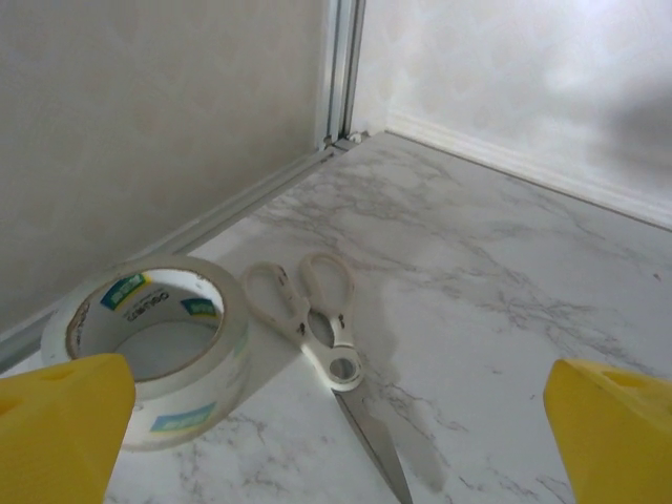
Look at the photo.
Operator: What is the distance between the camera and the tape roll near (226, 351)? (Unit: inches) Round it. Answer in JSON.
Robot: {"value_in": 8}
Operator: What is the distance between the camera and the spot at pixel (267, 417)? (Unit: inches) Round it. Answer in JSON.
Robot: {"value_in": 9}
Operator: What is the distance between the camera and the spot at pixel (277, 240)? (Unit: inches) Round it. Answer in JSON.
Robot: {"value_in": 14}
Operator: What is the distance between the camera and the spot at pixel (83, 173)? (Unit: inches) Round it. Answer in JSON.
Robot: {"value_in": 12}
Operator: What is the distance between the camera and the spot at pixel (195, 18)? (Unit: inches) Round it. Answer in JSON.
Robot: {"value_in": 13}
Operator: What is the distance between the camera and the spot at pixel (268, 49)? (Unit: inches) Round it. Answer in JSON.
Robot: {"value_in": 17}
